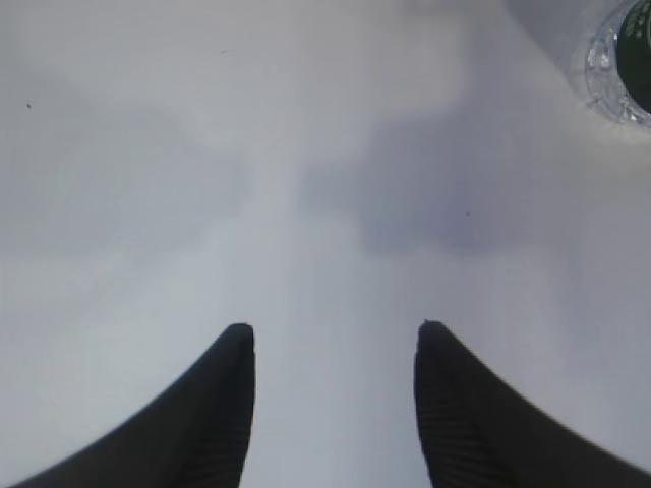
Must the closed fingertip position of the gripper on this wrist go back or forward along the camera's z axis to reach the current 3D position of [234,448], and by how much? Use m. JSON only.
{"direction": "back", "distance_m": 0.021}

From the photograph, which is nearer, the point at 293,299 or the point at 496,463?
the point at 496,463

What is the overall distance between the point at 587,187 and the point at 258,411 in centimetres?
19.3

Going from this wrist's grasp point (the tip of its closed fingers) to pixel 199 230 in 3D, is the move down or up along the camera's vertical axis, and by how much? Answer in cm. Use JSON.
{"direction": "up", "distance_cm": 3.1}

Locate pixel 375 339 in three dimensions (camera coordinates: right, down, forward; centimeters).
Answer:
(2.4, 5.4, 24.2)

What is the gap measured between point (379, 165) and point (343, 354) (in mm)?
93

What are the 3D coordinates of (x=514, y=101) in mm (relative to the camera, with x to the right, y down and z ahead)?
(91, -62, 244)

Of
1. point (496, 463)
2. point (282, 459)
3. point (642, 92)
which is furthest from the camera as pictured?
point (282, 459)

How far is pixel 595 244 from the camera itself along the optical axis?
24.9cm

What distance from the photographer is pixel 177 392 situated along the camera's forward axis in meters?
0.09

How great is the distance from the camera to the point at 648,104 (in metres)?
0.21

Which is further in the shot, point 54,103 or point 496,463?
point 54,103

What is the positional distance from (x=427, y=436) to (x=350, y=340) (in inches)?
5.23

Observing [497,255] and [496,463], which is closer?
[496,463]

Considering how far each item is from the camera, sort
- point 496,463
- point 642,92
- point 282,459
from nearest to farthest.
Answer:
1. point 496,463
2. point 642,92
3. point 282,459

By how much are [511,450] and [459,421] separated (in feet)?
0.06

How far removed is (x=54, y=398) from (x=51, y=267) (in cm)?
6.0

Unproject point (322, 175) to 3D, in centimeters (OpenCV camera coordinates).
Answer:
(-0.1, -2.5, 23.8)

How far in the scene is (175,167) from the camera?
23.3cm

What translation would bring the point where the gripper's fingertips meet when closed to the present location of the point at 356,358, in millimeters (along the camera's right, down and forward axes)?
(12, 31, 121)

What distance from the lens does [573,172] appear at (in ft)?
0.81

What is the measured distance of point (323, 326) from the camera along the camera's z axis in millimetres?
240

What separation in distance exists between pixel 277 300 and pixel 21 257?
116 mm

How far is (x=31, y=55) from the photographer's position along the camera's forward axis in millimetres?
226

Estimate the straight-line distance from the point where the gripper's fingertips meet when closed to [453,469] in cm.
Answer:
3.7

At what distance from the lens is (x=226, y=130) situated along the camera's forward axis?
23.4cm

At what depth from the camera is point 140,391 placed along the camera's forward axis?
23.4 cm
